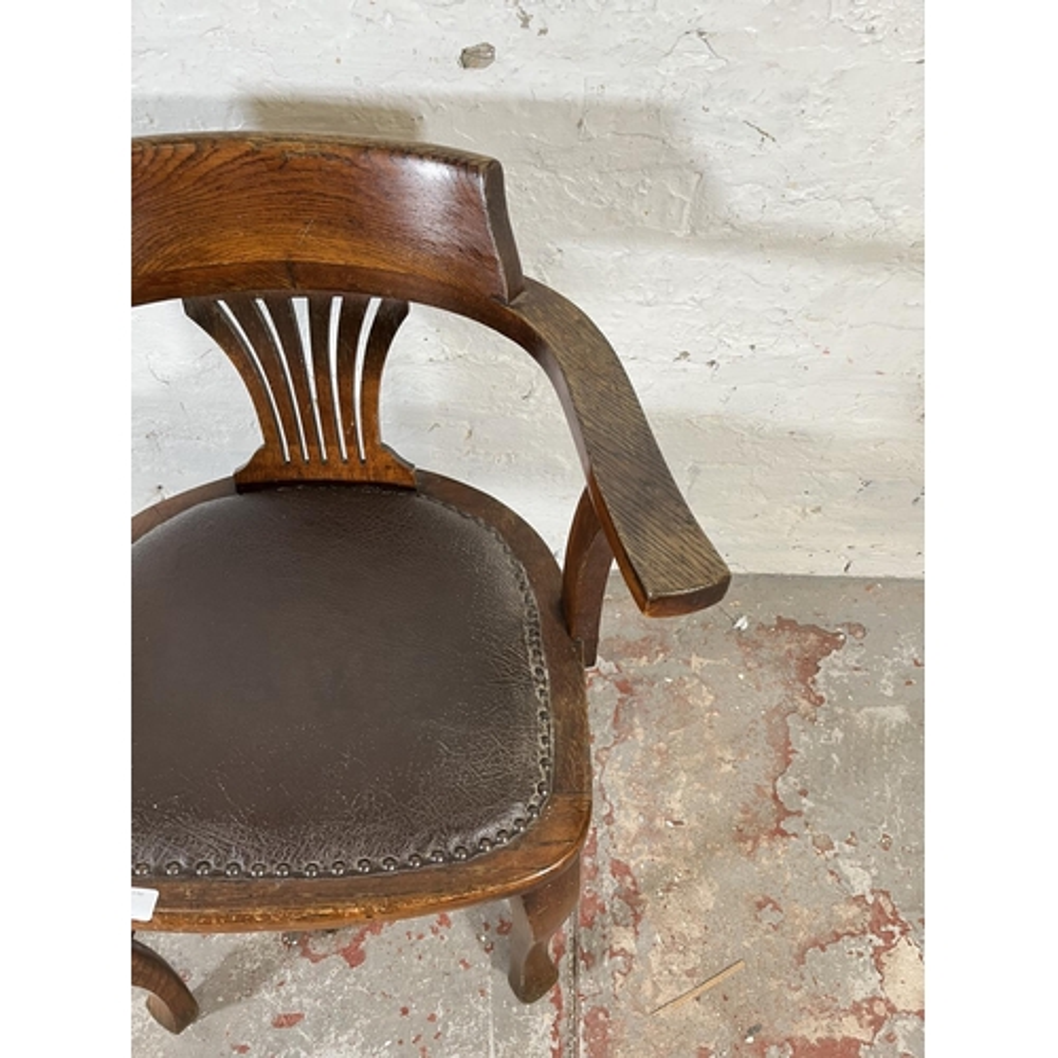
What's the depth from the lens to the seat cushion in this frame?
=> 1.24 metres
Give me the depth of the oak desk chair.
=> 1.33 metres
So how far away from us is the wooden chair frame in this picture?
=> 1.25 metres
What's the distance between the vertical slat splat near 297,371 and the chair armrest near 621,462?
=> 0.39 metres
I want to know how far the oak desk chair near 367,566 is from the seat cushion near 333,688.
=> 0.14 metres
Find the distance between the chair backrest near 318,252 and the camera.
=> 1.28 metres
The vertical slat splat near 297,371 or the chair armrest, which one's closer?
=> the chair armrest
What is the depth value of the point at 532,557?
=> 1.36 metres
